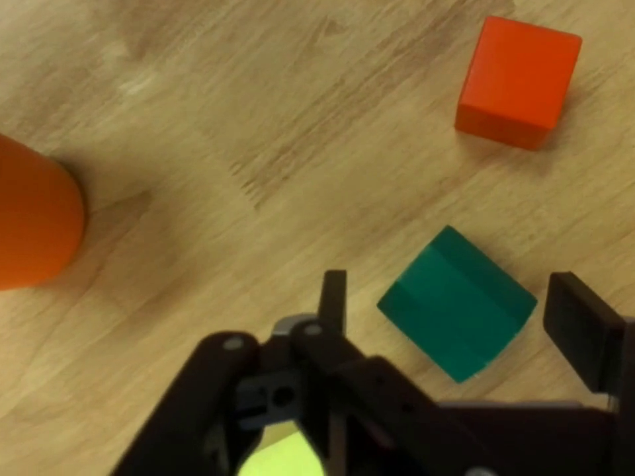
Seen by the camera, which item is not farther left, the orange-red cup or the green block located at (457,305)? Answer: The green block.
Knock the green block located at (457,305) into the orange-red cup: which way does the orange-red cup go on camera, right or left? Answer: Left.
